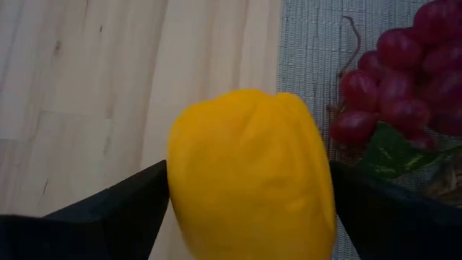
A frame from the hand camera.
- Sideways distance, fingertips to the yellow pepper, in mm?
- left: 4 mm
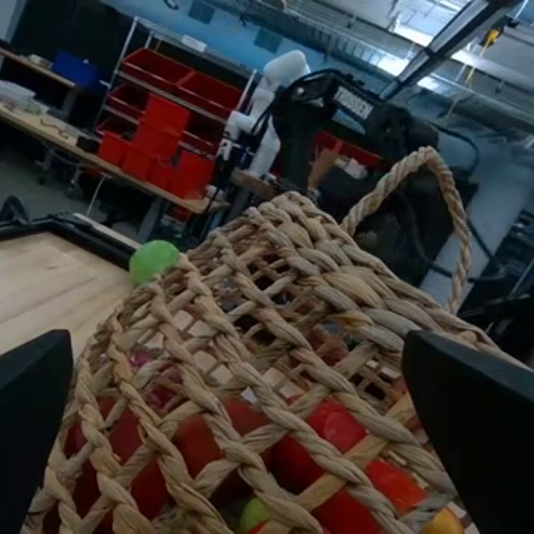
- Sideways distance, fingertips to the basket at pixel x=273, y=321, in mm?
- right: 16 mm
